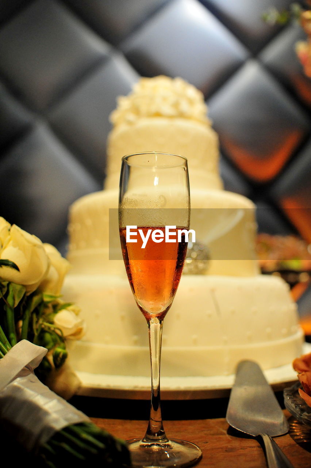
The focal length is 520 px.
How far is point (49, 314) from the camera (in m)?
0.494
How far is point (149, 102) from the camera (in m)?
0.798
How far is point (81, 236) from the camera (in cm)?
74.2
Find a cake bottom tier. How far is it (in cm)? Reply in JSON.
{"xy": [187, 327], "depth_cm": 59.9}
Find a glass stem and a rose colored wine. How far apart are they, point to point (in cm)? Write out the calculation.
Glass stem: at (156, 401), depth ~ 41.9 cm
Rose colored wine: at (153, 270), depth ~ 43.2 cm
Difference across the image ~ 10.4 cm
Depth difference = 43.2 - 41.9 = 1.3 cm
Straight-line distance = sqrt(difference across the image**2 + depth difference**2) = sqrt(10.4**2 + 1.3**2) = 10.5 cm
